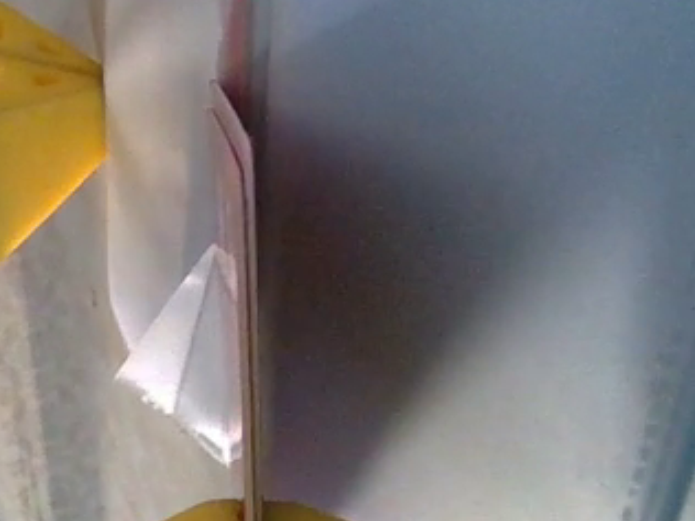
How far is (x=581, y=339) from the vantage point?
80mm

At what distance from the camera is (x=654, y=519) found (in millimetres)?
77

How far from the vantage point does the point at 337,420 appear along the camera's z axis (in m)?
0.116

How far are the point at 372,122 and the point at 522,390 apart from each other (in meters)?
0.032

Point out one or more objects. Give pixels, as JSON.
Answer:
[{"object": "card", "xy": [238, 236]}]

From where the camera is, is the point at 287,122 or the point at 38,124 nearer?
the point at 287,122

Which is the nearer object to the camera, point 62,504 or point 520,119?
point 520,119

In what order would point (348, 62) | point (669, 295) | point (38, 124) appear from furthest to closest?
point (38, 124), point (348, 62), point (669, 295)

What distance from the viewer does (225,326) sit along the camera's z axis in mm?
128

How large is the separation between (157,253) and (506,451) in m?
0.078

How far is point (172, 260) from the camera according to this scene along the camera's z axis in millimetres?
143

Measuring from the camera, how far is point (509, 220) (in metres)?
0.083

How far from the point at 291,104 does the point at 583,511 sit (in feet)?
0.186

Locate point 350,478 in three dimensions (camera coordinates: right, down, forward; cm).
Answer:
(0.0, 2.9, 11.8)

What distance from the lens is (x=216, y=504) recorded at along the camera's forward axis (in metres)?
0.088

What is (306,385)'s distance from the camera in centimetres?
12.0

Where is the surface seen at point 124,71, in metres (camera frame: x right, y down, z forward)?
(-0.041, -0.034, 0.153)
